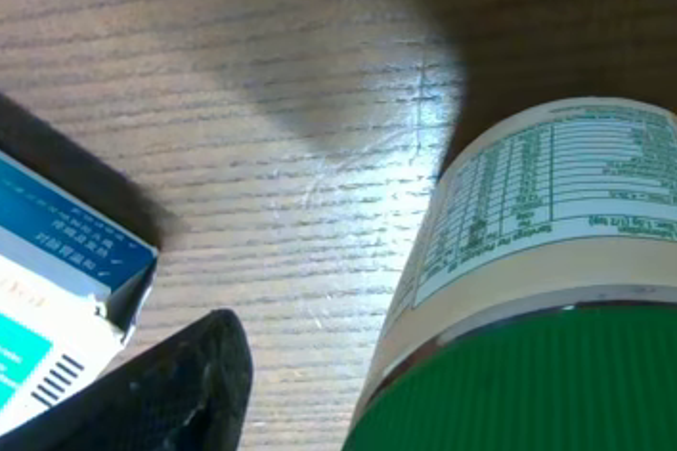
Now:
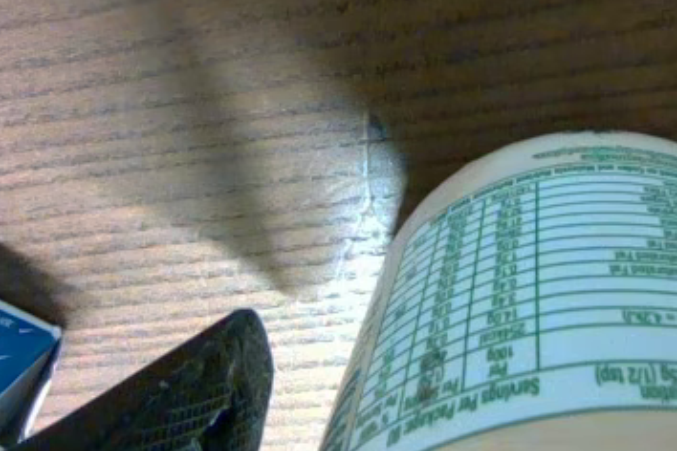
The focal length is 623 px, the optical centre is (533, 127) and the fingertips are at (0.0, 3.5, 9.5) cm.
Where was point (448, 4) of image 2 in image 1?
out of view
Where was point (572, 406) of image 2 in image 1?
[572, 235]
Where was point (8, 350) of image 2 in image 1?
[122, 257]
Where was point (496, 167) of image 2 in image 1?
[522, 119]
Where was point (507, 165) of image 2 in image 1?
[531, 118]
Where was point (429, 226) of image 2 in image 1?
[469, 162]
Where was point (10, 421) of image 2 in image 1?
[124, 311]
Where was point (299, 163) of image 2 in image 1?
[363, 114]
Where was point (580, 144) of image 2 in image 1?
[586, 103]
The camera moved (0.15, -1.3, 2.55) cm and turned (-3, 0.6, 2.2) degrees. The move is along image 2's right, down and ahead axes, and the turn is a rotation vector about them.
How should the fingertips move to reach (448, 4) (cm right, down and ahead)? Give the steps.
In image 1: out of view, so can't triangulate
Estimated depth: about 8.4 cm
Right of the camera = (x - centre x) * depth / focal length = (448 - 533) * 8.4 / 623 = -1.1 cm
Down from the camera = (y - centre y) * depth / focal length = (4 - 127) * 8.4 / 623 = -1.7 cm
From the fingertips = (right, down, depth) - fingertips = (-1.1, -1.7, 8.4) - (0.0, 3.5, 9.5) = (-1.1, -5.2, -1.1) cm
Between the fingers? no
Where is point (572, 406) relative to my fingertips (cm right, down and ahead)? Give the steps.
In image 1: (572, 235)
Lens distortion: small
Corrected for the turn = (572, 235) rotated by (3, -0.6, -2.2) degrees = (569, 200)
Parallax in y = 200 - 406 = -206 px
Pixels from centre = 200 - 127 = 73 px
Depth = (focal length * move down - pixels from centre * move ahead) / parallax = (623 * (-1.3) - 73 * 2.55) / (-206) = (-809.9 - 186.15) / (-206) = -996.05 / (-206) = 4.8 cm
Right of the camera = (x - centre x) * depth / focal length = (572 - 533) * 4.8 / 623 = 0.3 cm
Down from the camera = (y - centre y) * depth / focal length = (406 - 127) * 4.8 / 623 = 2.1 cm
From the fingertips = (right, down, depth) - fingertips = (0.3, 2.1, 4.8) - (0.0, 3.5, 9.5) = (0.3, -1.4, -4.7) cm
Between the fingers? no
